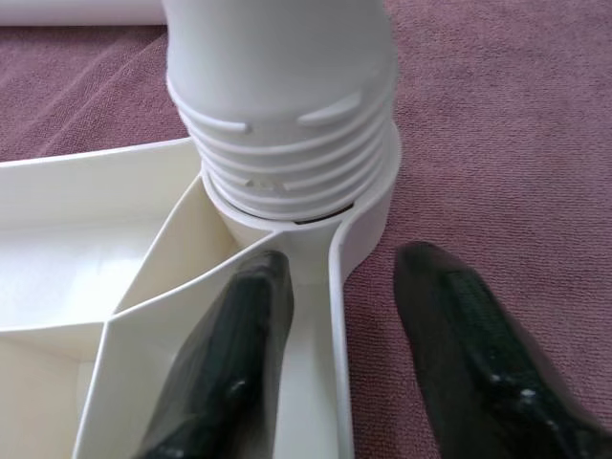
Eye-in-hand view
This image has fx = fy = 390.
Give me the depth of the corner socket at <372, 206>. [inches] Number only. 4
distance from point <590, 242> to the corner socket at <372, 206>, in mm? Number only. 78
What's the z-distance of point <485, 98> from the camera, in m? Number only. 0.17
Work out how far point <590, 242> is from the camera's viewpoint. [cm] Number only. 13
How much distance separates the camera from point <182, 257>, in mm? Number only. 128
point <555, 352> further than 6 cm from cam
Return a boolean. True
